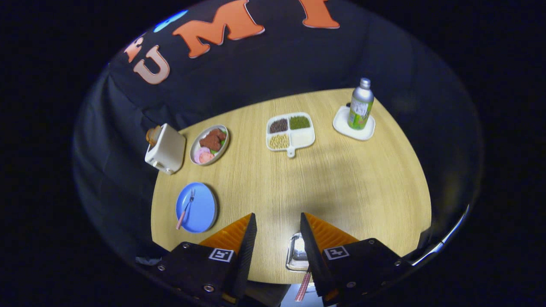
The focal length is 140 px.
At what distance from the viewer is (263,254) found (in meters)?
0.27

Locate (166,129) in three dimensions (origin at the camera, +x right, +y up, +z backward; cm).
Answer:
(-49.5, 13.3, -50.8)

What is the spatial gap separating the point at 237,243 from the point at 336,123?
1.439ft

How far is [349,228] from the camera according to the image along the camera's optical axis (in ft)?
0.81

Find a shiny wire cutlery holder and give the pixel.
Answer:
[296,253]

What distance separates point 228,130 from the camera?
0.57m

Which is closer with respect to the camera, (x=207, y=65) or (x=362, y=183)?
(x=362, y=183)

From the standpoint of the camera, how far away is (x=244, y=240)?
8.8cm

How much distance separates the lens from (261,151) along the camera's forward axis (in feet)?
1.49

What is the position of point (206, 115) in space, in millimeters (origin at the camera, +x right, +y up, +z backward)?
(-423, 283, -796)

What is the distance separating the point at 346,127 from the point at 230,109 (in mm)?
627

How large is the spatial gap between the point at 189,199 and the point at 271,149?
360mm

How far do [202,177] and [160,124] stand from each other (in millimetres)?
758

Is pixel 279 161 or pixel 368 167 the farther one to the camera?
pixel 279 161

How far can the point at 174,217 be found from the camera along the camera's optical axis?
0.41 meters

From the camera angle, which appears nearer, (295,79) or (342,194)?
(342,194)

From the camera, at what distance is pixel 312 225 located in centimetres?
10.8

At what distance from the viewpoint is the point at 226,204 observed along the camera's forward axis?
1.270ft
